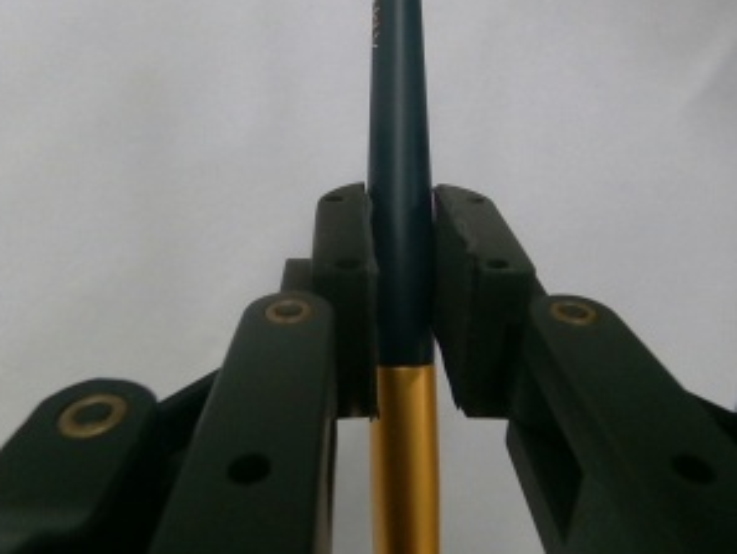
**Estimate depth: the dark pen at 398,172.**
102 millimeters.

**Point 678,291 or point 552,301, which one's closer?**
Point 552,301.

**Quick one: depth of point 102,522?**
50 millimeters.

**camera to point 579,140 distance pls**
201 millimeters.

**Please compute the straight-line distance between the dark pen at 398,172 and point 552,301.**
38 millimeters.

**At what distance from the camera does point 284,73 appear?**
191 millimeters.

